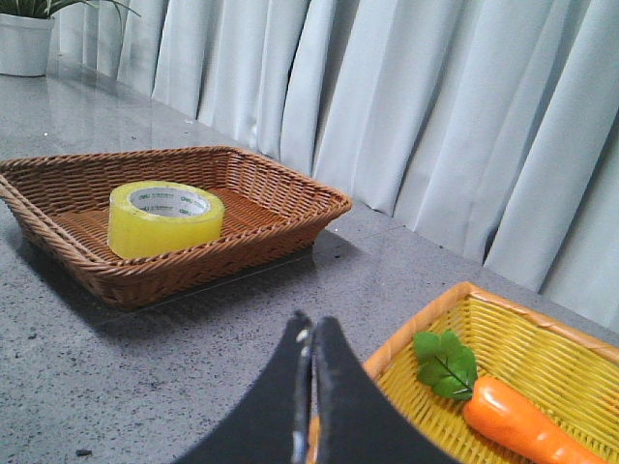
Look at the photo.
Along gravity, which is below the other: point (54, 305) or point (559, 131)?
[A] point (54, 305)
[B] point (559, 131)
A
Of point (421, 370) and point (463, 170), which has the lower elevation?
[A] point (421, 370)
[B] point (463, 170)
A
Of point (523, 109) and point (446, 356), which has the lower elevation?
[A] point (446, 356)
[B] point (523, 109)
A
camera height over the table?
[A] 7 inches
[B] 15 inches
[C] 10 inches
C
